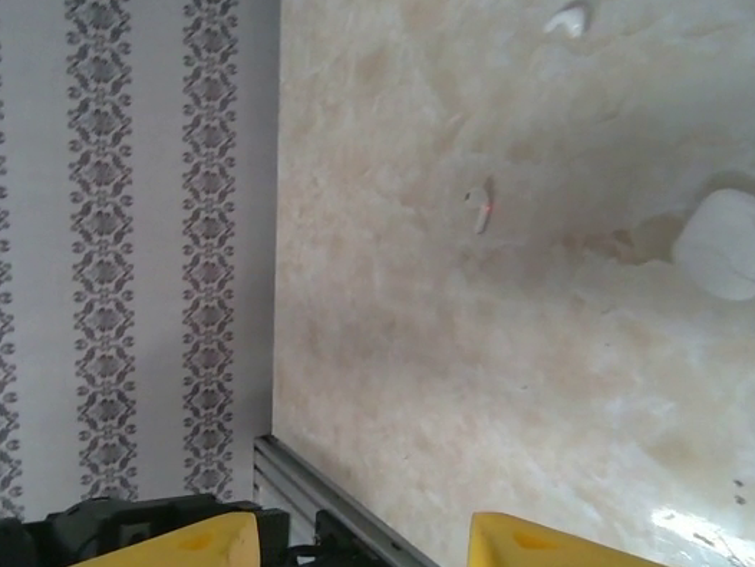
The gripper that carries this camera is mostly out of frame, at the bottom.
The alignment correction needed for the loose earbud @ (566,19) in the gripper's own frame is 12.6 centimeters to the right and 9.3 centimeters up.
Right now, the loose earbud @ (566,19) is 35.6 centimeters from the gripper tips.
